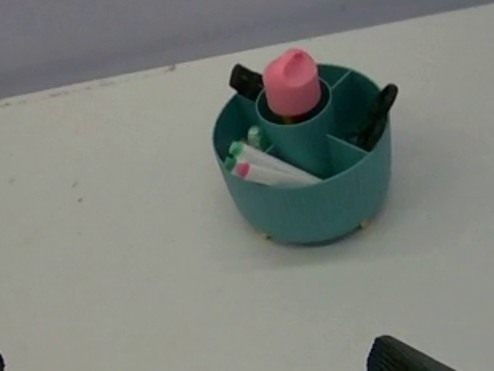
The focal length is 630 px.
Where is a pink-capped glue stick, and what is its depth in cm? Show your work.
Pixel: (290, 82)
Edges: (286, 49), (296, 117)
Size in the image = √((296 - 286)² + (117 - 49)²) = 69 px
True size ≈ 5.2 cm
Distance = focal length · true size / size in the image = 630 · 5.2 / 69 = 47.5 cm
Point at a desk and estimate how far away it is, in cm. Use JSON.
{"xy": [66, 295], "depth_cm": 61.5}
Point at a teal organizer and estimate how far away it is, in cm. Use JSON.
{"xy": [309, 197], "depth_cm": 49.8}
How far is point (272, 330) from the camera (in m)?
0.528
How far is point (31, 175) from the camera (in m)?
0.737
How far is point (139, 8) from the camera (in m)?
0.767
